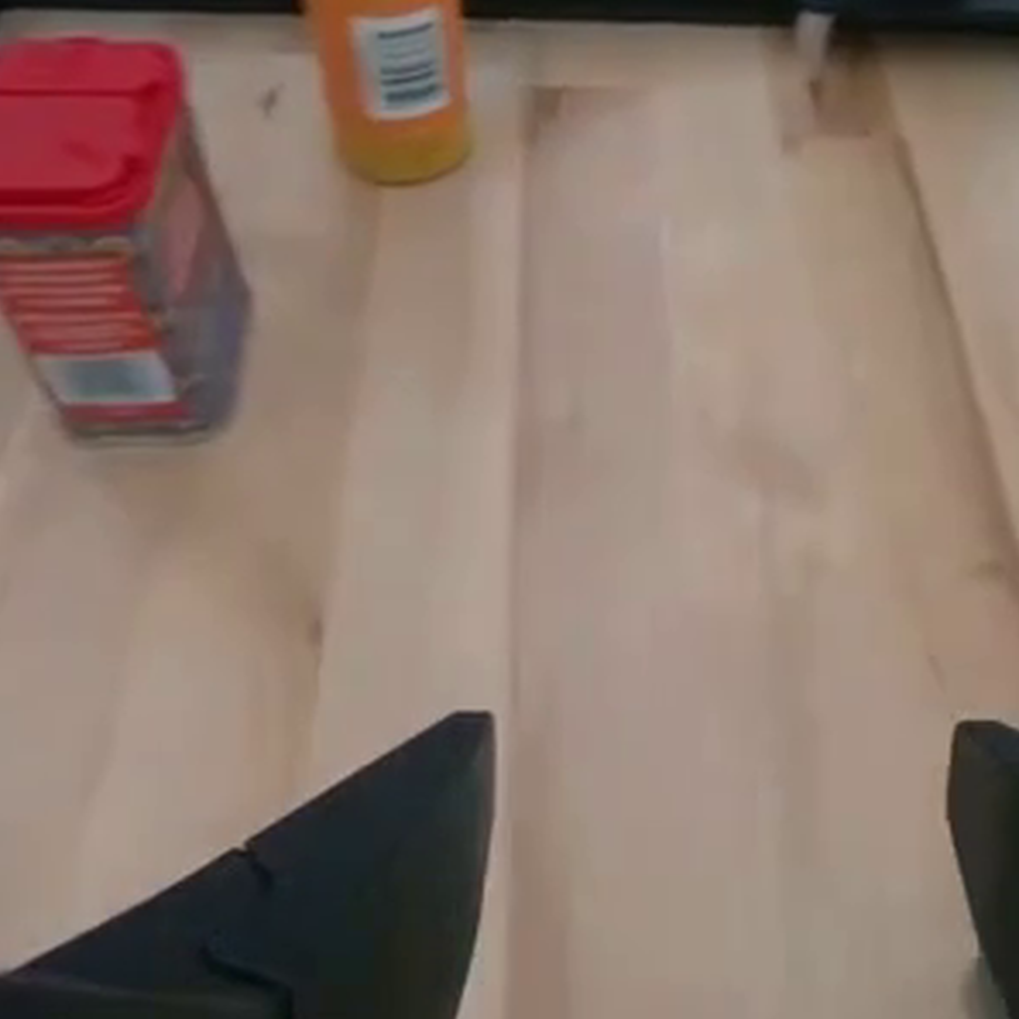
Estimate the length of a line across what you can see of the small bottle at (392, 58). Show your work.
Physical size: about 4.3 cm
Opposite edges: (322, 66), (462, 51)
Size in pixels = sqrt((462 - 322)^2 + (66 - 51)^2) = 141 px
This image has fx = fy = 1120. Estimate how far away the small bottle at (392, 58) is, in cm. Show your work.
Distance = focal length * physical size / size in pixels = 1120 * 4.3 / 141 = 34.2 cm
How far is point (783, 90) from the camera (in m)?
0.41
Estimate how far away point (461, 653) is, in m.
0.28
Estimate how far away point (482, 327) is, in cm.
33.7
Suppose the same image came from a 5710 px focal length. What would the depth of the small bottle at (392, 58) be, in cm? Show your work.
Distance = focal length * physical size / size in pixels = 5710 * 4.3 / 141 = 174.1 cm
